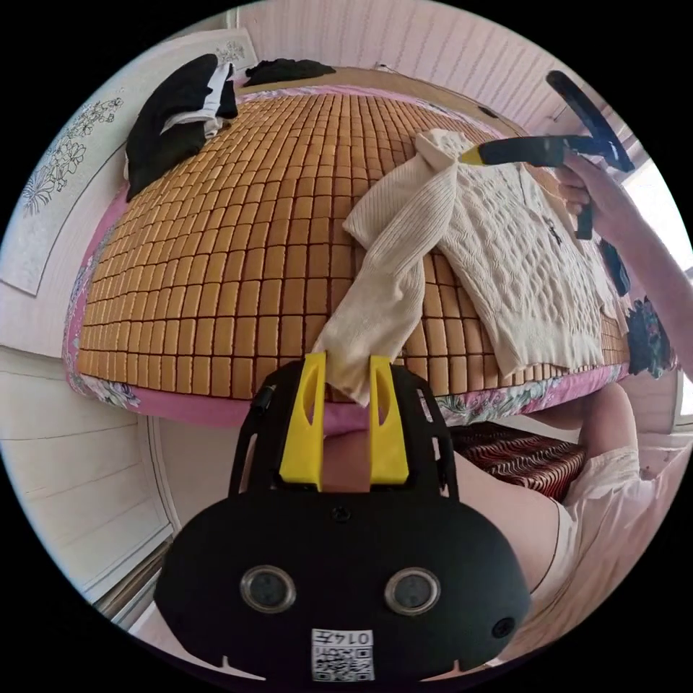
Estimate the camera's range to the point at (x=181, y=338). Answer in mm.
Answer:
around 198 mm
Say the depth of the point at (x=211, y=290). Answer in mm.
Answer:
around 208 mm
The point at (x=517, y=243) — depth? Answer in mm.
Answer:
around 246 mm
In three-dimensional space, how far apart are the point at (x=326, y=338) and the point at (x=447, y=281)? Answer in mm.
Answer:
around 171 mm
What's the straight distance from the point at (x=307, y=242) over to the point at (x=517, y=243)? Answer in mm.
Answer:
around 346 mm
